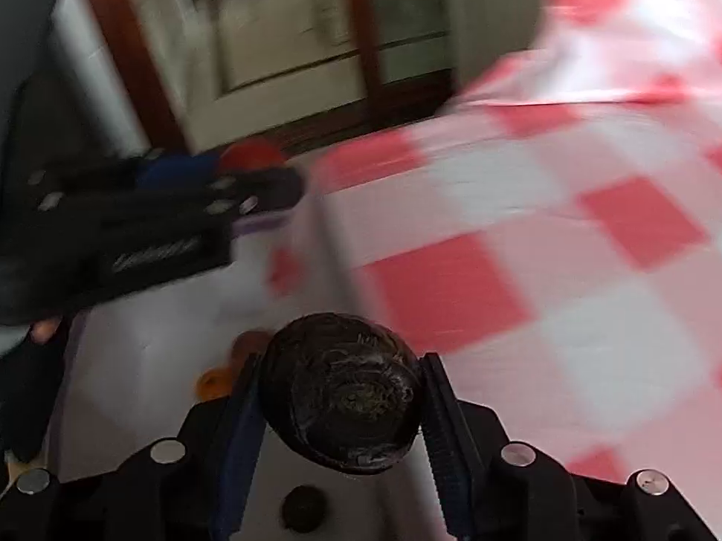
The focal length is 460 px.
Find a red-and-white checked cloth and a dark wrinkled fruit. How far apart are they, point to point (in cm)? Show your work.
Red-and-white checked cloth: pixel (688, 286), depth ≈ 15.8 cm
Dark wrinkled fruit: pixel (340, 383), depth ≈ 10.1 cm
Gap in the image plane ≈ 15.2 cm
Depth gap = 15.8 - 10.1 = 5.7 cm
Distance = √(gap in the image plane² + depth gap²) = √(15.2² + 5.7²) = 16.2 cm
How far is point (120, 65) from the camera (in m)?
1.24
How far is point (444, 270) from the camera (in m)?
0.19
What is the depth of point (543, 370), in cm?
15.1
